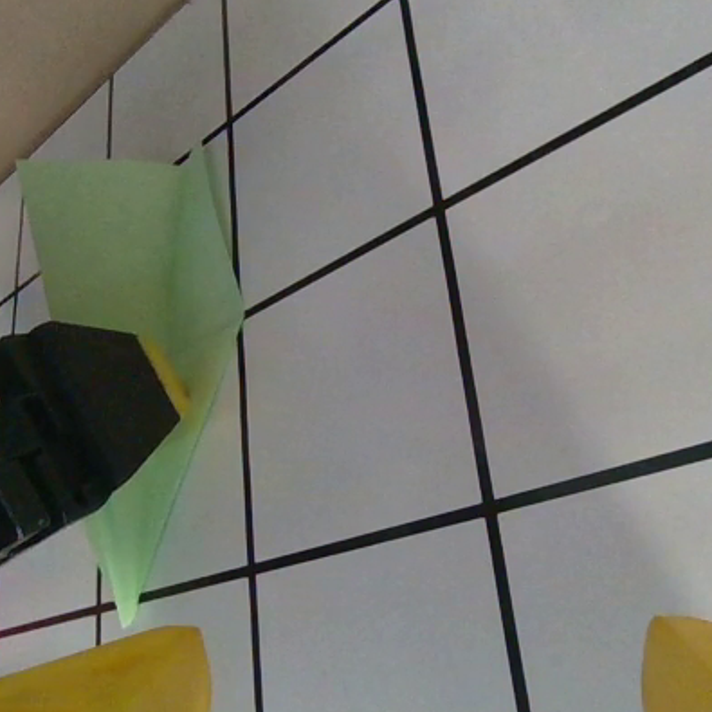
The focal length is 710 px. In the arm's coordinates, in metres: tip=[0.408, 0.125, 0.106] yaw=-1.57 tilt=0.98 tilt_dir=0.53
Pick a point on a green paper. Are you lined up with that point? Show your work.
Green paper: pixel (175, 289)
Going straight down, the gripper lands at: (667, 648)
Offset right in the picture ≈ -0.197 m
Offset up in the picture ≈ 0.156 m
Picture right, in the arm's axes = (cos(yaw), sin(yaw)) = (cos(-1.57), sin(-1.57)) = (0.001, -1.000)
Picture up, in the arm's axes = (-sin(yaw), cos(yaw)) = (1.000, 0.001)
Move = offset right × picture right + offset up × picture up = -0.197 × (0.001, -1.000) + 0.156 × (1.000, 0.001) = (0.156, 0.197) m
Goal = tip + move = (0.408, 0.125) + (0.156, 0.197) = (0.564, 0.322) m
Length of the move = √(0.156² + 0.197²) = 0.251 m
Lined up (within 0.02 m)? 0.251 ≥ 0.02, so no
